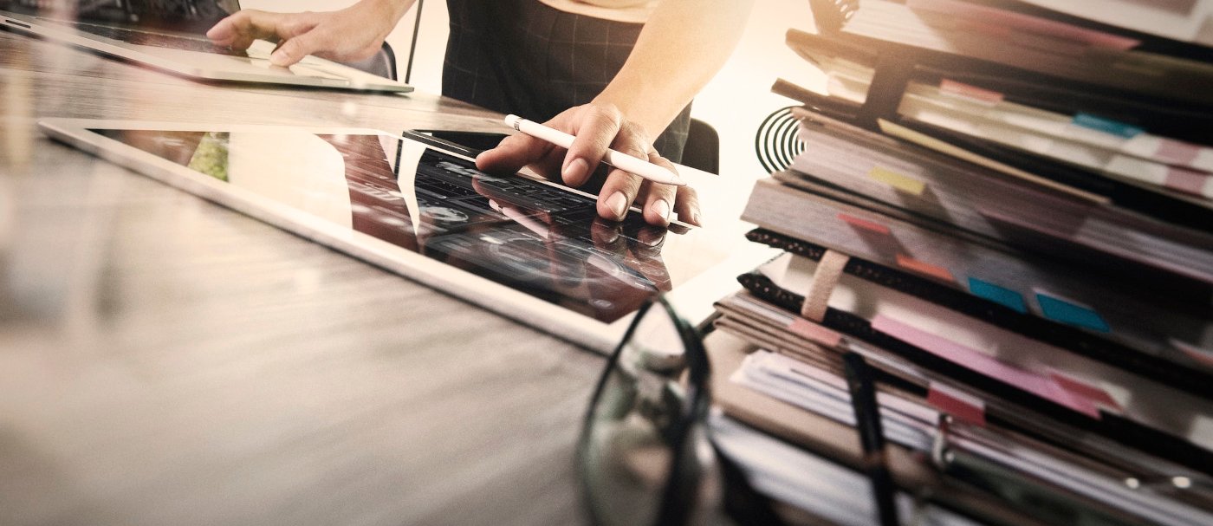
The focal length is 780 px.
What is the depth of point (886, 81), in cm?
29.4
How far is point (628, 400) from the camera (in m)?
0.210
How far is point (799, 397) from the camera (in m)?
0.239
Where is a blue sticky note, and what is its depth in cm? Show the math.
Pixel: (1070, 313)
Edge pixels: (1036, 301), (1110, 327)
Size in the image = sqrt((1110 - 1036)^2 + (327 - 301)^2) = 78 px
True size ≈ 2.7 cm
Depth = focal length * true size / size in the image = 780 * 2.7 / 78 = 27.0 cm
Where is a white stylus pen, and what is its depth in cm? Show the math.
Pixel: (610, 154)
Edge pixels: (506, 119), (685, 183)
Size in the image = sqrt((685 - 506)^2 + (183 - 119)^2) = 190 px
True size ≈ 12.6 cm
Depth = focal length * true size / size in the image = 780 * 12.6 / 190 = 51.7 cm
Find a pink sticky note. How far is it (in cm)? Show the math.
Pixel: (984, 365)
Edge pixels: (872, 321), (1098, 411)
Size in the image = sqrt((1098 - 872)^2 + (411 - 321)^2) = 243 px
True size ≈ 8.1 cm
Depth = focal length * true size / size in the image = 780 * 8.1 / 243 = 26.0 cm
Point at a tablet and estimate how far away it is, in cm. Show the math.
Pixel: (433, 216)
Edge pixels: (45, 119), (730, 288)
Size in the image = sqrt((730 - 45)^2 + (288 - 119)^2) = 706 px
True size ≈ 32.5 cm
Depth = focal length * true size / size in the image = 780 * 32.5 / 706 = 35.9 cm
